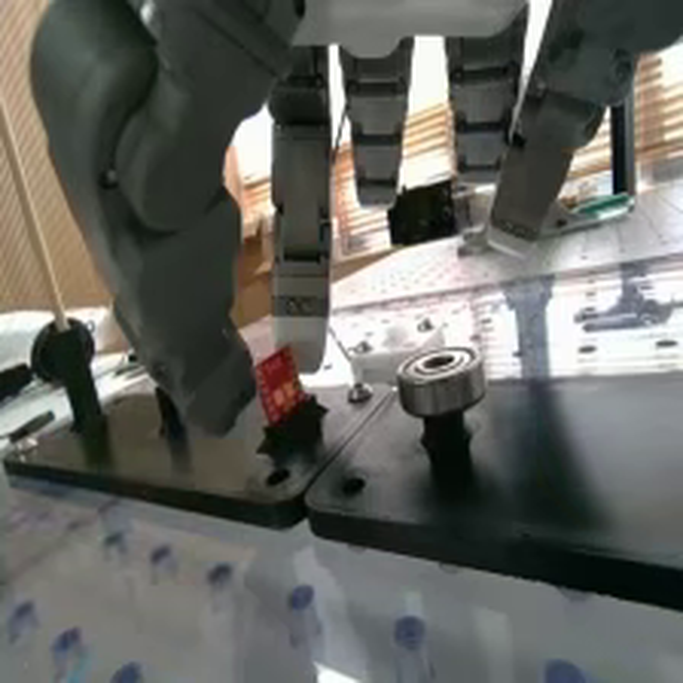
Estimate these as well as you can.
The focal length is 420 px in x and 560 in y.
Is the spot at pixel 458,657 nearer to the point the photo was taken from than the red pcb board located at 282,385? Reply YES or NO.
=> YES
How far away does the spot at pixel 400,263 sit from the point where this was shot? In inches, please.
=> 22.9 in from the camera.
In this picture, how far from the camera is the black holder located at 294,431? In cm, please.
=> I'd say 14.3 cm.
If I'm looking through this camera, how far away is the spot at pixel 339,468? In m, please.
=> Somewhere near 0.118 m.
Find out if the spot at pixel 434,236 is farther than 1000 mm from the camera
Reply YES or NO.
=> YES
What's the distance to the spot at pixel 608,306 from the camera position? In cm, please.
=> 20.2 cm, roughly.
